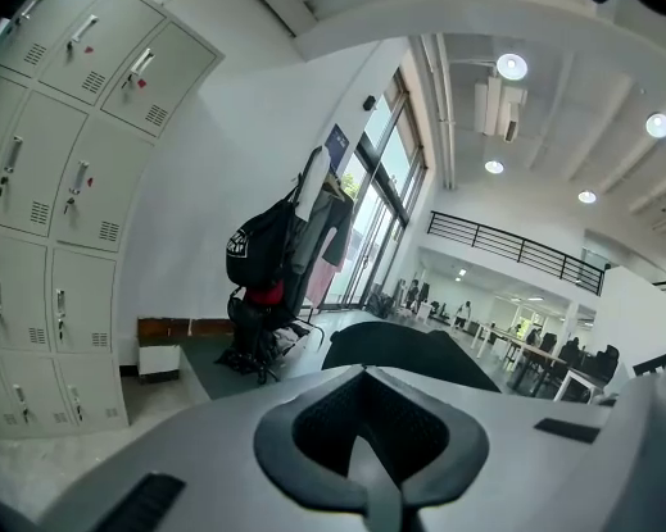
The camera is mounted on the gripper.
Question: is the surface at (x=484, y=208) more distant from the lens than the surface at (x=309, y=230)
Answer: Yes

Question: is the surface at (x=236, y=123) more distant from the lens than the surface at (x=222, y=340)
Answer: No

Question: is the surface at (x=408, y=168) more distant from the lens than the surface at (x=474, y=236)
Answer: No

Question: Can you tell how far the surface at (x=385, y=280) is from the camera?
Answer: ~5.23 meters

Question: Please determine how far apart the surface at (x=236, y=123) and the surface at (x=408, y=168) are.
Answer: ~4.32 meters

